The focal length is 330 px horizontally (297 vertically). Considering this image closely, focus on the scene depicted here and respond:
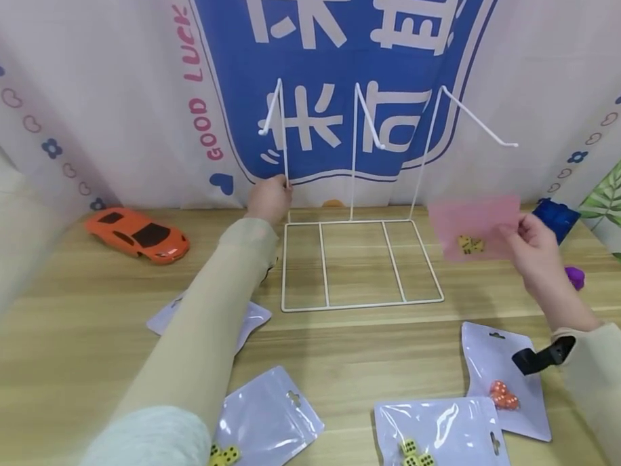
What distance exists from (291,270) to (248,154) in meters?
0.23

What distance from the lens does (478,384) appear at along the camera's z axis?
1.288ft

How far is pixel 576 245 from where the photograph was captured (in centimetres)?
56.5

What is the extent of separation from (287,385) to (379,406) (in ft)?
0.38

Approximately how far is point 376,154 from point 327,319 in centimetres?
31.9

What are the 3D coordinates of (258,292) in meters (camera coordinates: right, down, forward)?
(-0.080, 0.105, 0.532)

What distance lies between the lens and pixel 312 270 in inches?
21.73

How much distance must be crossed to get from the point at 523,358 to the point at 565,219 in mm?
405

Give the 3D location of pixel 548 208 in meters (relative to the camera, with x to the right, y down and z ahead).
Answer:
(0.505, -0.059, 0.631)

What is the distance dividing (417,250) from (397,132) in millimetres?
232

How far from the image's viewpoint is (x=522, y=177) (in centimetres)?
57.0

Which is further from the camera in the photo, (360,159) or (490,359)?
(360,159)

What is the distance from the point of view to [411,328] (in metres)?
0.46

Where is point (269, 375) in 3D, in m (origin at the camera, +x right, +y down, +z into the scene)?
(-0.050, 0.201, 0.425)

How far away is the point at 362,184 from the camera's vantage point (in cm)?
62.8

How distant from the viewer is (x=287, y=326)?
1.568ft

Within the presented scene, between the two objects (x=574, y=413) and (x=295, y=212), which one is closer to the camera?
(x=574, y=413)

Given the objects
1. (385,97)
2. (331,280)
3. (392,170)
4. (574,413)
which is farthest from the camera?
(392,170)

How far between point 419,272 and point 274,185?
0.946 feet

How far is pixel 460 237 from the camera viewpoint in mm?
424

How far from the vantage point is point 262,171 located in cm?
57.9

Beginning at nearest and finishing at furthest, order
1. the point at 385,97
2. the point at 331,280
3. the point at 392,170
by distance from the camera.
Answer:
the point at 385,97 < the point at 331,280 < the point at 392,170

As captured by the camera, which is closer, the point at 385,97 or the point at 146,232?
the point at 385,97
